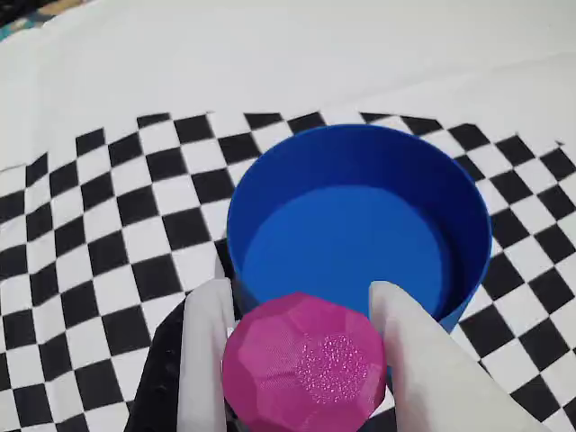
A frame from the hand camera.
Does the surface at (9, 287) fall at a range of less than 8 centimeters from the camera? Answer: Nope.
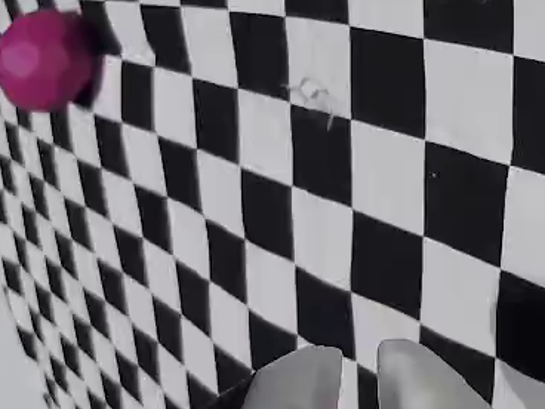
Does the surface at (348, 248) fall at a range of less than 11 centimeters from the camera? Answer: Nope.
